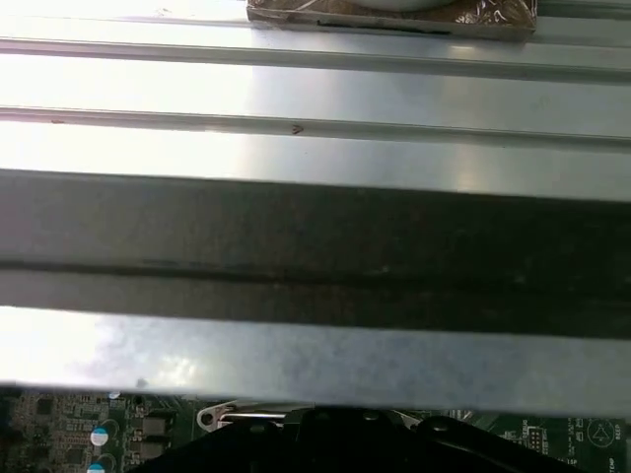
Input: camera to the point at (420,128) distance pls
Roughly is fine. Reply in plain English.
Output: Around 0.21 m.
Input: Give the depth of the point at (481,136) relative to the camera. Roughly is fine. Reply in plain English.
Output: Looks like 0.22 m.
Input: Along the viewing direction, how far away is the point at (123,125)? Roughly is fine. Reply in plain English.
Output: The point at (123,125) sits about 0.21 m away.
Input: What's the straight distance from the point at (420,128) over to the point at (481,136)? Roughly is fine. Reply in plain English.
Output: Looks like 0.03 m.
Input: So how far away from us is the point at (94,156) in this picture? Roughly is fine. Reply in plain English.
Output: 0.21 m, roughly.
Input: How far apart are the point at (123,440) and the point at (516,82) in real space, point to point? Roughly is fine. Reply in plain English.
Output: My estimate is 0.27 m.
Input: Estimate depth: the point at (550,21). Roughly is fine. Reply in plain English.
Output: Looks like 0.22 m.
